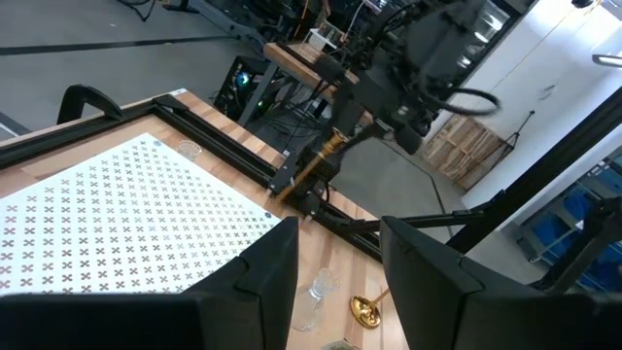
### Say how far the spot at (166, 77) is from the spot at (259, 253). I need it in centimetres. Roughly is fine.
Approx. 304cm

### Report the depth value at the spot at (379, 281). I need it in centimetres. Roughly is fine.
Approx. 72cm

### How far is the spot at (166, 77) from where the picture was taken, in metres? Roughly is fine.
Approx. 2.70m

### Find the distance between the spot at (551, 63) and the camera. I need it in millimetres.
Approx. 4405mm

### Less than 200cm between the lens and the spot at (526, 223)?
No

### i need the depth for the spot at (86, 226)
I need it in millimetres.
Approx. 276mm

